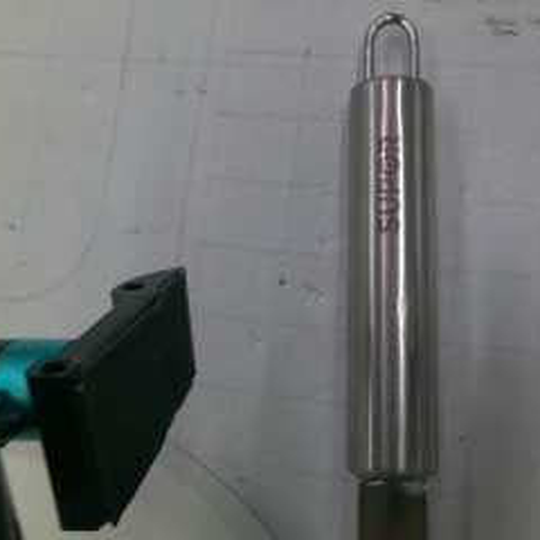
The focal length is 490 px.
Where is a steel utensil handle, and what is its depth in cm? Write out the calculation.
Location: (388, 280)
Edge pixels: (352, 246), (433, 246)
Span in the image = 433 - 352 = 81 px
Real span ~ 2.1 cm
Depth = focal length * real span / span in the image = 490 * 2.1 / 81 = 12.7 cm
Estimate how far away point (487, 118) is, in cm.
13.7
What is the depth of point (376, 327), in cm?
11.9
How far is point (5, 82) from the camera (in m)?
0.152
